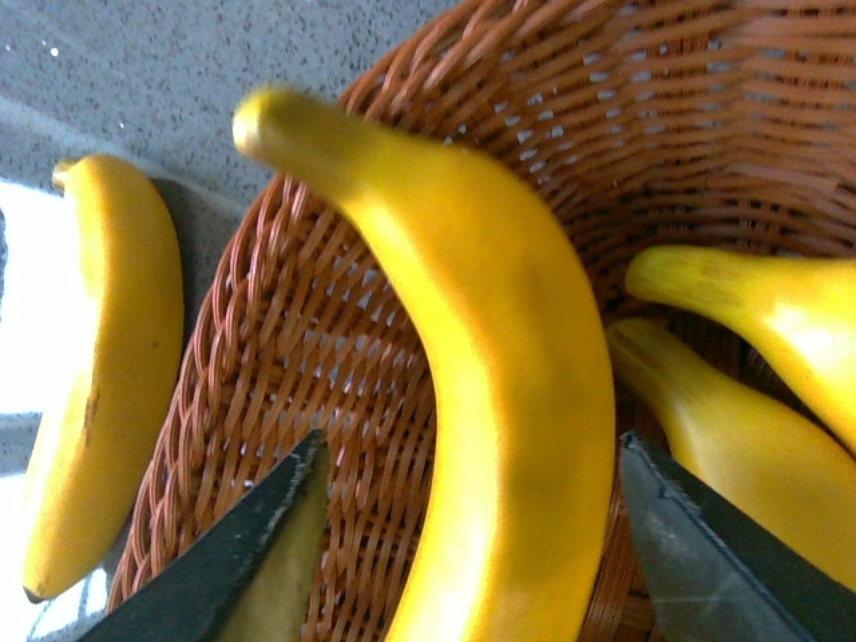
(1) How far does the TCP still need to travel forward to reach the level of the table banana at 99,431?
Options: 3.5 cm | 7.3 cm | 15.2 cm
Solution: 7.3 cm
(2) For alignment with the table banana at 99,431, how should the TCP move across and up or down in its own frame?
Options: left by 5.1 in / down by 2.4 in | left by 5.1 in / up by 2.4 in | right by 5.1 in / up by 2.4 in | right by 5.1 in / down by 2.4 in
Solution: left by 5.1 in / down by 2.4 in
